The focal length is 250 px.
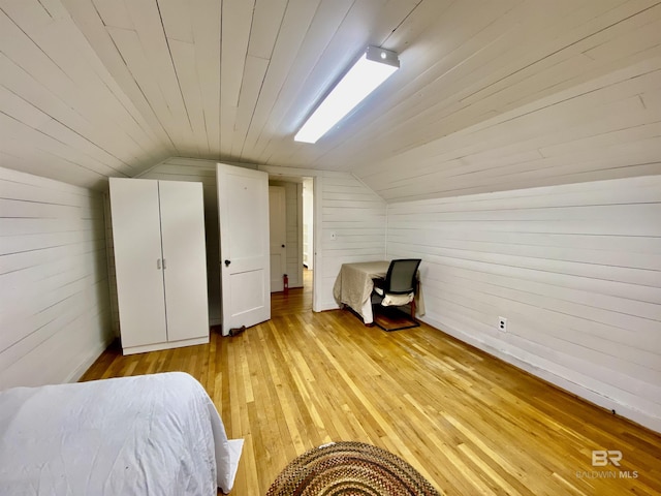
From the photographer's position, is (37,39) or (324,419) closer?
(37,39)

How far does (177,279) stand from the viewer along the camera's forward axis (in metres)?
2.72

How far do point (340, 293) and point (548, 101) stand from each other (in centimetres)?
306

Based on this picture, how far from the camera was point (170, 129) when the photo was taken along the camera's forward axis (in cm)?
212

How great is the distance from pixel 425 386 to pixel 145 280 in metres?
2.86

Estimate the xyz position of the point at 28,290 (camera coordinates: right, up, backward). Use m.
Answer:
(-1.97, -0.28, -1.65)

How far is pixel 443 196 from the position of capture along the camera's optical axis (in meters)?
3.05

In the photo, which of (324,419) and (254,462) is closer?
(254,462)

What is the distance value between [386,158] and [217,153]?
6.39ft

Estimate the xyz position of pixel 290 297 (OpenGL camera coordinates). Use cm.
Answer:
(-75, -92, -475)

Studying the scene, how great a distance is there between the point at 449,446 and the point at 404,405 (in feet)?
1.31

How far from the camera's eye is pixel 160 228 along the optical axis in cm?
260

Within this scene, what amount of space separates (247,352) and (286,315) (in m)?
1.11

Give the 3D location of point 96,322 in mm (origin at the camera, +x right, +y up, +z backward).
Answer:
(-2400, -768, -2598)

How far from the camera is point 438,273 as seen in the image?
3.22m

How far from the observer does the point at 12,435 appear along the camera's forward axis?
82cm

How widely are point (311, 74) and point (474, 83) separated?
877 mm

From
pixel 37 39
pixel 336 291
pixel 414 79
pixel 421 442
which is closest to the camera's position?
pixel 37 39

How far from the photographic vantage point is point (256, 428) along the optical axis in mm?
1706

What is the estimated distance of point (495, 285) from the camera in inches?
102

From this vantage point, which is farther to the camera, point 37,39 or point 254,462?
point 254,462

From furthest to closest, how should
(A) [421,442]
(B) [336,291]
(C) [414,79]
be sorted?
(B) [336,291] → (A) [421,442] → (C) [414,79]

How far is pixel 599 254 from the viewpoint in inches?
73.5
